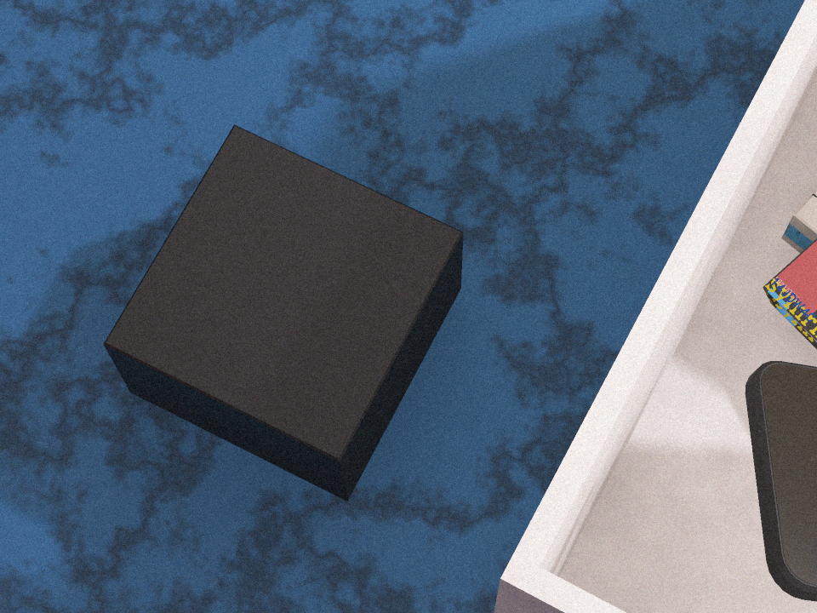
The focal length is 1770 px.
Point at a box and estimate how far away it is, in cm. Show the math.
Location: (288, 311)
Edge pixels: (221, 437), (350, 180)
Span in the image = √((350 - 221)² + (437 - 180)²) = 288 px
Real span ≈ 11.5 cm
Depth = focal length · real span / span in the image = 1770 · 11.5 / 288 = 70.7 cm
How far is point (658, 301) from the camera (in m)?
0.501
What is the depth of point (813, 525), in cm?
51.6
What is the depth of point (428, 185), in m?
0.753
